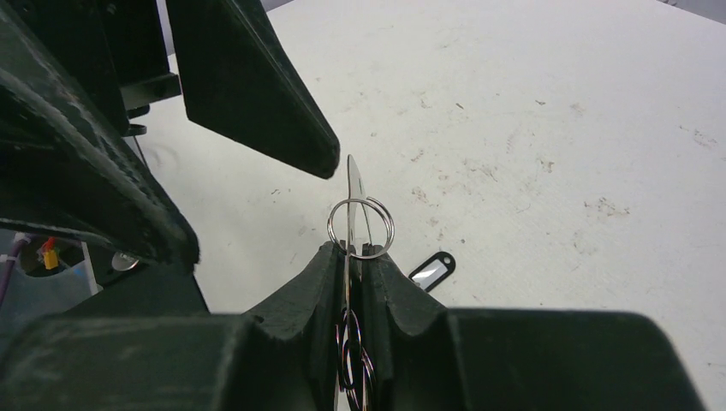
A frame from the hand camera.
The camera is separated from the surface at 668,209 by 33.3 centimeters.
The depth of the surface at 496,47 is 50.1 centimeters.
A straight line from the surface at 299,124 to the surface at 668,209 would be 36.7 centimeters long.
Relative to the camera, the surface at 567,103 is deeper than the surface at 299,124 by 30.2 centimeters.
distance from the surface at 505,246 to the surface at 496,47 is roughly 30.8 centimeters
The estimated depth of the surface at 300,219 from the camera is 37.4 centimeters.
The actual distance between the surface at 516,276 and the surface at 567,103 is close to 23.5 centimeters.
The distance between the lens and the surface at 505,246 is 33.1 centimeters.
